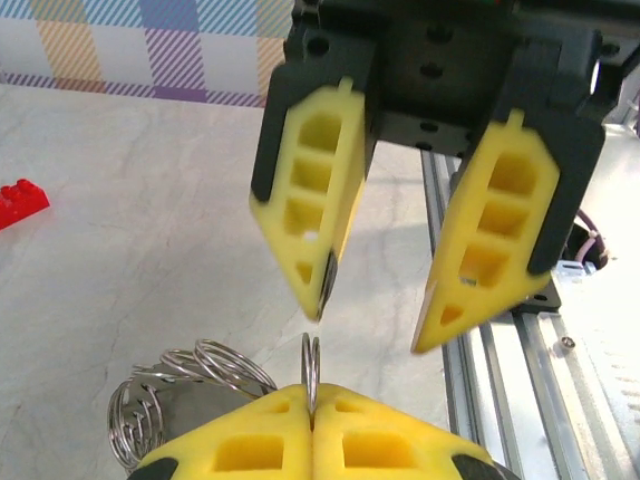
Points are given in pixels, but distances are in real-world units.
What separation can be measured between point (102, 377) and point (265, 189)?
0.247 meters

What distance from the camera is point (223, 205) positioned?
451 mm

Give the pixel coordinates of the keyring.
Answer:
[311,366]

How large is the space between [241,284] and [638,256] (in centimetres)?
38.1

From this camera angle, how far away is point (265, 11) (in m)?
0.623

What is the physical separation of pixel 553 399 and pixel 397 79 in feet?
0.883

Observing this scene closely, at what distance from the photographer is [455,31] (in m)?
0.111

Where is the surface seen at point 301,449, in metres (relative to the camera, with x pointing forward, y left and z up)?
(0.065, 0.003, -0.031)

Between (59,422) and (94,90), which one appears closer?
(59,422)

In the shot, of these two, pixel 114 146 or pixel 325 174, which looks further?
pixel 114 146

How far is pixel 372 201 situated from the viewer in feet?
1.542

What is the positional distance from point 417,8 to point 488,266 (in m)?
0.068

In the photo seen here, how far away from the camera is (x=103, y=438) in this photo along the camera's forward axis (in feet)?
0.867

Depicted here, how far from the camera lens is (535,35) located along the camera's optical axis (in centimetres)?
10.7

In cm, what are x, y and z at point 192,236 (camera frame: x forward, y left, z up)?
(41.3, 12.1, 0.4)

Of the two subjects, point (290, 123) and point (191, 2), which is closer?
point (290, 123)

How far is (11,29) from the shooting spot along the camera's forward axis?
0.681 metres

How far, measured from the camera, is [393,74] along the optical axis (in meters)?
0.135
